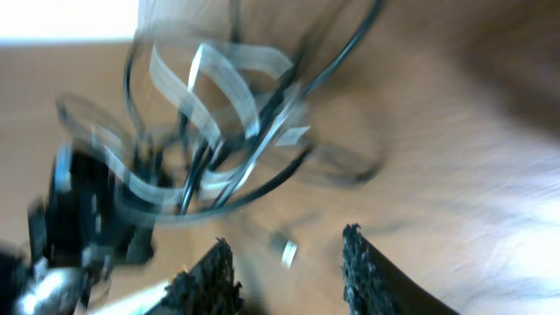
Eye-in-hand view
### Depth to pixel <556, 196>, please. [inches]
3.8 inches

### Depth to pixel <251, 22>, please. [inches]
9.6 inches

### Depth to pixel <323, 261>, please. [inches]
9.3 inches

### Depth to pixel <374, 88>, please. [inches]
6.0 inches

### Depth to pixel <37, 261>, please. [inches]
9.0 inches

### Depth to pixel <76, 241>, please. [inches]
9.4 inches

